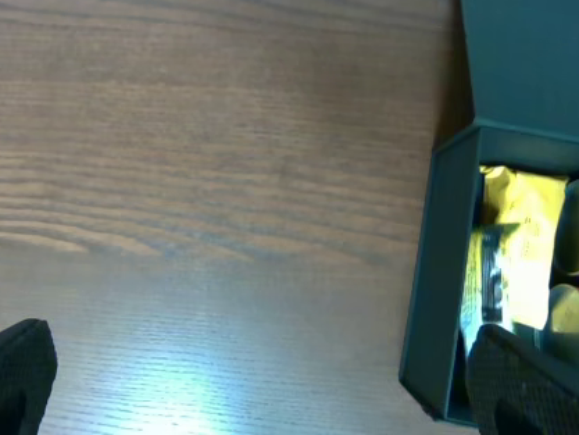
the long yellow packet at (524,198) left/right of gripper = right
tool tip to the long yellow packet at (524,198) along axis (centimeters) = 22
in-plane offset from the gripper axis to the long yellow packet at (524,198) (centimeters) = 19 right, then 8 down
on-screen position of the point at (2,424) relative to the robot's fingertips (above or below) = below
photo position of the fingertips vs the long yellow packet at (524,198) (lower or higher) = lower
